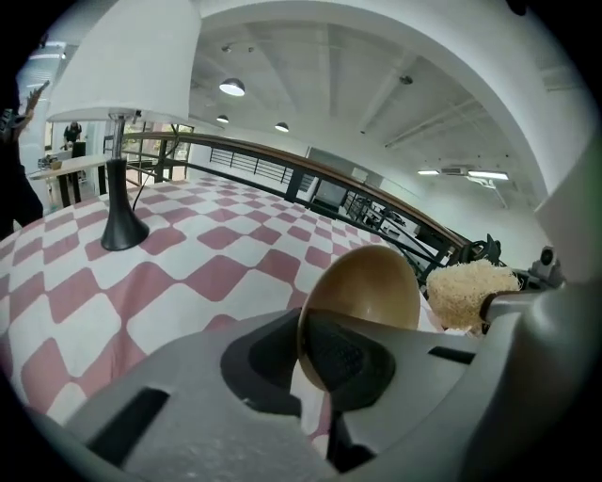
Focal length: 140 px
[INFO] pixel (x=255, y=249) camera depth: 0.281 meters.
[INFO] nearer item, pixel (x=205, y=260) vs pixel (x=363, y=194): Pixel (x=205, y=260).
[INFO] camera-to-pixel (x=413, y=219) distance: 0.717 meters.
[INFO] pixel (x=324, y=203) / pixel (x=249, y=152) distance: 5.501 meters.
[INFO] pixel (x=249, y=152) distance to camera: 0.744 meters.
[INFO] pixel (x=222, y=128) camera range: 5.033 meters.
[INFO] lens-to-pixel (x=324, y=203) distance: 5.977 meters.
